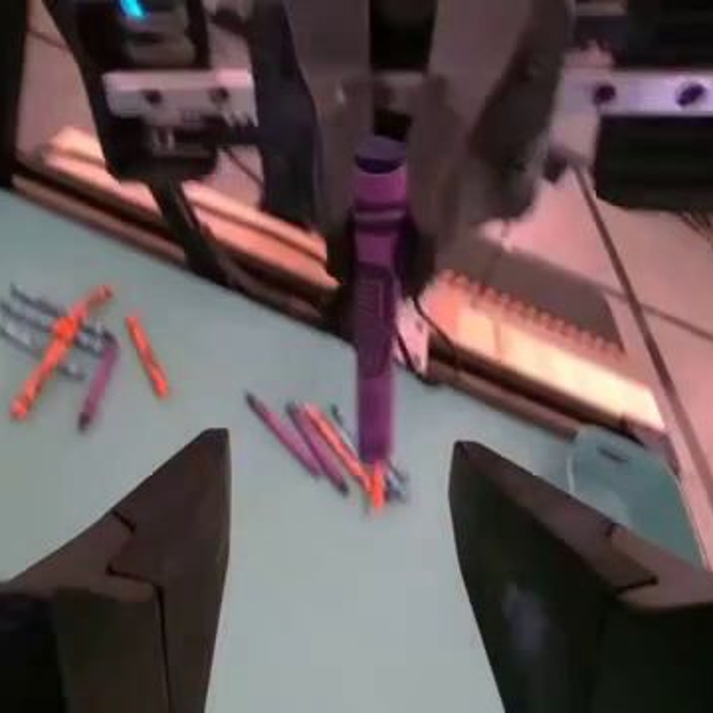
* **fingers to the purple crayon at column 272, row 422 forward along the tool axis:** 36.9 cm
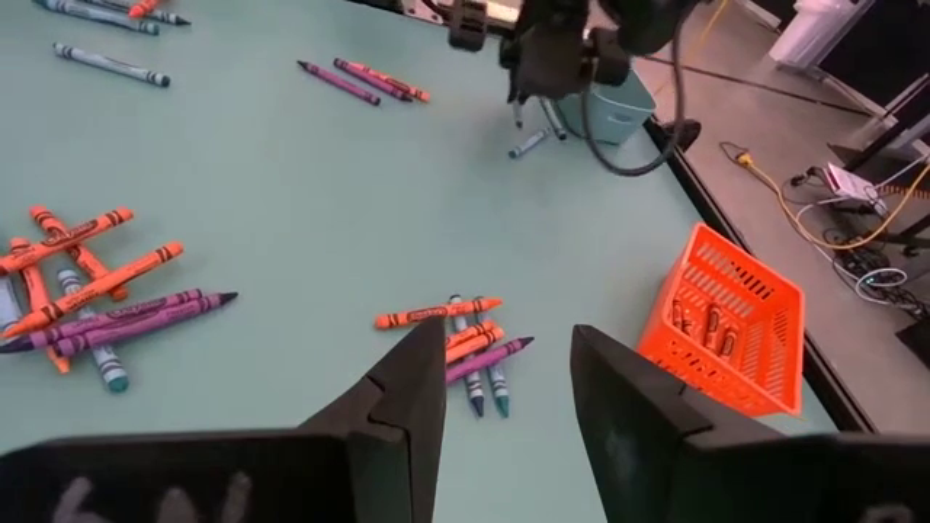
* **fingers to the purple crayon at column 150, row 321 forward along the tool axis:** 13.2 cm
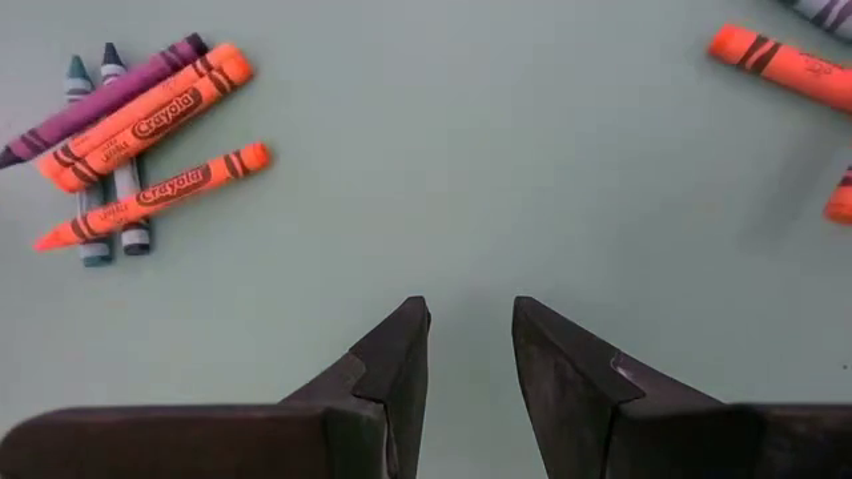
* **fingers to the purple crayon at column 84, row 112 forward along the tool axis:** 7.3 cm
